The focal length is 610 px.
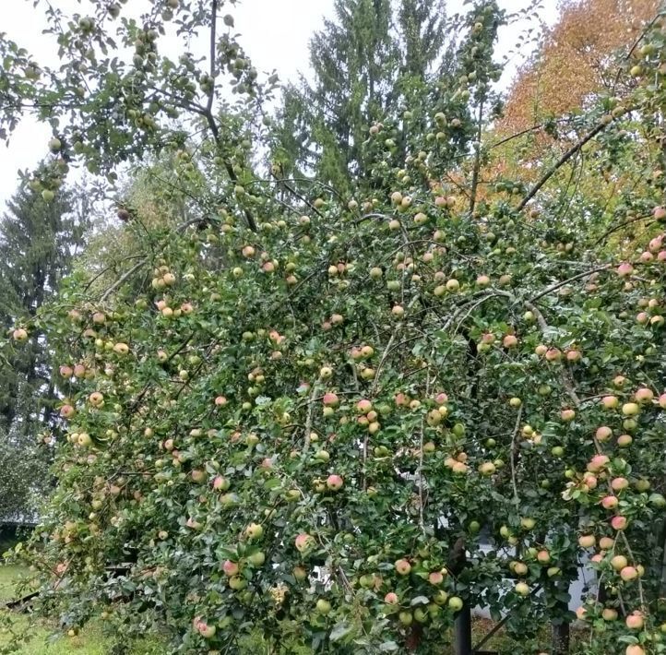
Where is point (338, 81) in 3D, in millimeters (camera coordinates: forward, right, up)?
(13609, 113, 5472)

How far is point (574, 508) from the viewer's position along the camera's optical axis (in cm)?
202

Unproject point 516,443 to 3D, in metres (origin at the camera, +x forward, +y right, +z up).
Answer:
(2.02, 0.60, -0.38)

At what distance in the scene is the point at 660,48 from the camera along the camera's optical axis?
187cm

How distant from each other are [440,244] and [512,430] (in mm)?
768

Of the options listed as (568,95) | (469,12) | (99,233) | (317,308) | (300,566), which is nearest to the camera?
(300,566)

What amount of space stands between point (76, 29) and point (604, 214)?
9.46 ft

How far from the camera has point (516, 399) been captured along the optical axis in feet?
6.45

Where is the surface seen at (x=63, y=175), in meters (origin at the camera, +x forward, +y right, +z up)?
(2.26, -1.00, 0.56)

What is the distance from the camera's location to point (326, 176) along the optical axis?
38.8 ft

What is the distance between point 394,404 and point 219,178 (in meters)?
1.87

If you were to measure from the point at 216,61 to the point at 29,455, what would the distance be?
10912mm

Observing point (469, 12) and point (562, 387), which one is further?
point (469, 12)

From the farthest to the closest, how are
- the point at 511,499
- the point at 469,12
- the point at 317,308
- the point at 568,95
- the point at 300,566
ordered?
the point at 568,95 → the point at 469,12 → the point at 317,308 → the point at 511,499 → the point at 300,566

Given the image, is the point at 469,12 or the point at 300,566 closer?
the point at 300,566

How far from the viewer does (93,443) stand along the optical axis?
7.53ft

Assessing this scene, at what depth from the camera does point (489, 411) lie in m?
2.54

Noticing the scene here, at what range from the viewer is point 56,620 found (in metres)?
2.52

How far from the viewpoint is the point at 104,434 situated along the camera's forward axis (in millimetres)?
2338

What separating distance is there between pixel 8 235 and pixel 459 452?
1879 centimetres

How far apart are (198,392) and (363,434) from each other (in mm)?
799

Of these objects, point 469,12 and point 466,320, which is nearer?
point 466,320

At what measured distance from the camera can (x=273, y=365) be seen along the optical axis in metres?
2.35
